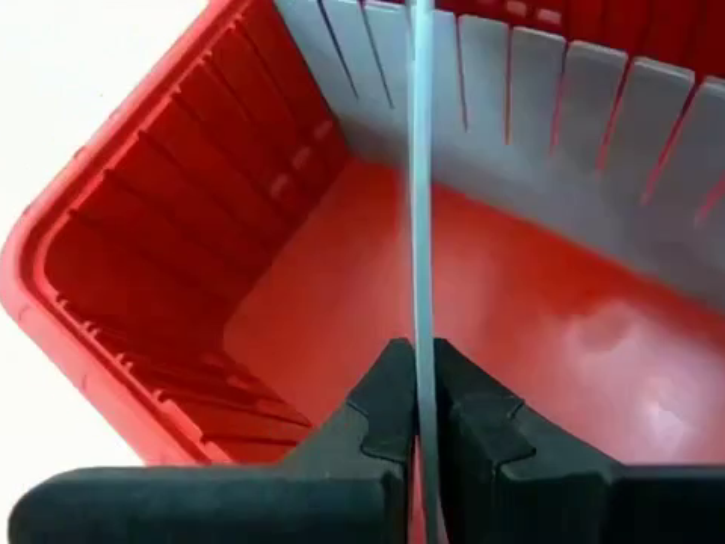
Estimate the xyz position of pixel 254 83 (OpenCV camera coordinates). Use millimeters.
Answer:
(-79, -137, 359)

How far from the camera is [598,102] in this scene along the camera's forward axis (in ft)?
0.841

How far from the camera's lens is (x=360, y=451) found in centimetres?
6.0

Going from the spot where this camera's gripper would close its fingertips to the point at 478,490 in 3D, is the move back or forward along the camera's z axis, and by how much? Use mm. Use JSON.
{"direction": "back", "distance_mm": 44}

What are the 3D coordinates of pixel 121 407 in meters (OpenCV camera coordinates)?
(-0.113, 0.063, 0.230)

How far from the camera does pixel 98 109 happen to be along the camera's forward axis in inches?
25.48

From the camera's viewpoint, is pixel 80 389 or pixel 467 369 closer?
pixel 467 369

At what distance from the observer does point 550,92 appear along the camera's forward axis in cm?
27.0

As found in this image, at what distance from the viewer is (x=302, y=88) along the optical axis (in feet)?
1.287

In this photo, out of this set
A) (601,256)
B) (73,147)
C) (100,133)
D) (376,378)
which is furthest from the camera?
(73,147)

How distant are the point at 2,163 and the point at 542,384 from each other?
0.754 meters

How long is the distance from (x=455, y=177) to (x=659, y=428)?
23.9 centimetres

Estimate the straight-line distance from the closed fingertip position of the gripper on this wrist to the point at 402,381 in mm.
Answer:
27

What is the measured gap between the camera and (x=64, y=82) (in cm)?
70.1

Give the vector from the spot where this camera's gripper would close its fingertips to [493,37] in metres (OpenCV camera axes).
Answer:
(0.058, -0.146, 0.152)

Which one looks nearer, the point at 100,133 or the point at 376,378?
the point at 376,378

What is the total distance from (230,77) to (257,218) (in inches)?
4.68

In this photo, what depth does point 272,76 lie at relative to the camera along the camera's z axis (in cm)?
36.7

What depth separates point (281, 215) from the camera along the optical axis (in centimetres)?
44.1

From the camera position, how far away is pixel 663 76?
22.3 cm

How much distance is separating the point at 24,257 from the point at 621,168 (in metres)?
0.351

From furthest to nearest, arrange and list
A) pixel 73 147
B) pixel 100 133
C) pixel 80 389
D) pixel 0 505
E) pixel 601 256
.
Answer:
pixel 73 147
pixel 0 505
pixel 601 256
pixel 100 133
pixel 80 389

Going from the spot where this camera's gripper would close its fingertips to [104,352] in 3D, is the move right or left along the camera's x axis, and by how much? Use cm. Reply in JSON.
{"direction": "left", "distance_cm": 14.5}

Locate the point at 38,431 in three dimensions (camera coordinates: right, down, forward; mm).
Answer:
(-330, 163, 499)

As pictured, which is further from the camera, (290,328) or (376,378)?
(290,328)

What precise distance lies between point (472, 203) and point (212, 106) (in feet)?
0.723

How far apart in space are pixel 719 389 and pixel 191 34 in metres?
0.426
